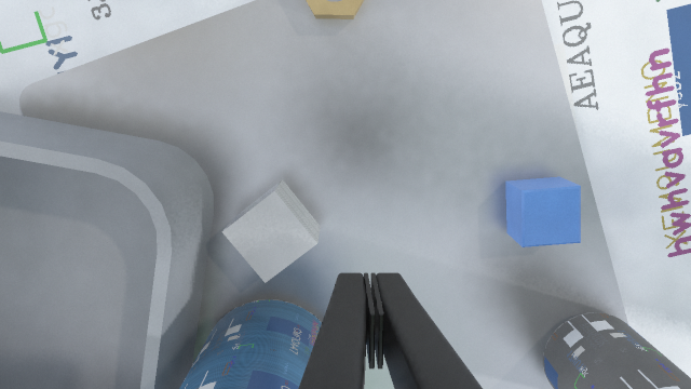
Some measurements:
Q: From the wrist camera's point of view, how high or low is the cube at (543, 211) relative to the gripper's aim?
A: Up by 4 mm
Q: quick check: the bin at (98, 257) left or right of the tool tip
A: Left
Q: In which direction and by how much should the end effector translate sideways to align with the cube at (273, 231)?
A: Left by 39 mm
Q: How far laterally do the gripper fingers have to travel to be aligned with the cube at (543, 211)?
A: Right by 89 mm
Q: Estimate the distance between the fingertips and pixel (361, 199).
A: Roughly 128 mm
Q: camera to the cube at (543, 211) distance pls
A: Roughly 262 mm
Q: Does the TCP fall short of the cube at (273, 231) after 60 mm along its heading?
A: Yes
